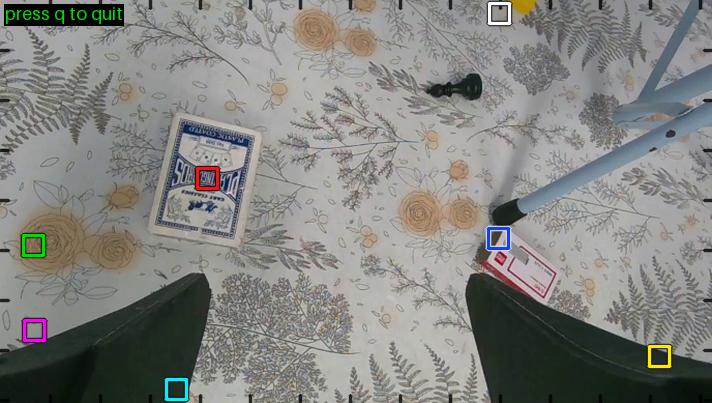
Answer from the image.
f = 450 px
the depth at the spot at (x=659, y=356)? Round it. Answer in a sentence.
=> The spot at (x=659, y=356) sits about 3 inches away.
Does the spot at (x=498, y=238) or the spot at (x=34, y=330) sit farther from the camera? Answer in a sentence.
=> The spot at (x=498, y=238), it's more distant.
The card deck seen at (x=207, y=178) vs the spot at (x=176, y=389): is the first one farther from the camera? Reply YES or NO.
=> YES
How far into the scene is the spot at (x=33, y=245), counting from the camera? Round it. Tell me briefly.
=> 12 inches, roughly.
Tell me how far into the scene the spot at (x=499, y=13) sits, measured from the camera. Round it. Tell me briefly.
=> Looks like 18 inches.
